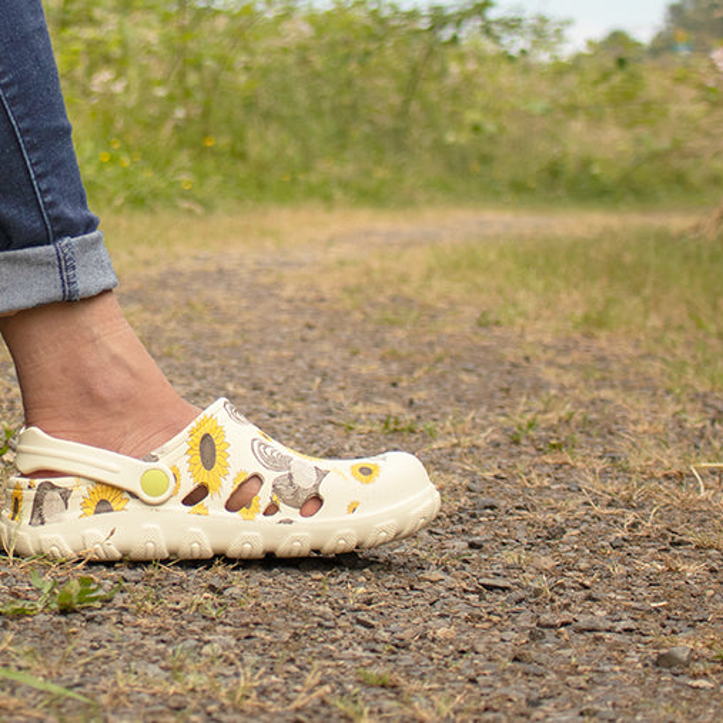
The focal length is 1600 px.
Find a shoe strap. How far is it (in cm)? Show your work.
Location: (93, 465)
Opposite edges: (14, 444), (173, 489)
Size in pixels = sqrt((173 - 14)^2 + (489 - 444)^2) = 165 px
Actual size ≈ 10.4 cm
Depth = focal length * actual size / size in pixels = 1600 * 10.4 / 165 = 100.8 cm
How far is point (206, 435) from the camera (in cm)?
102.6
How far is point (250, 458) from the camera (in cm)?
103.2
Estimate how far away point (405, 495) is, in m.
1.046
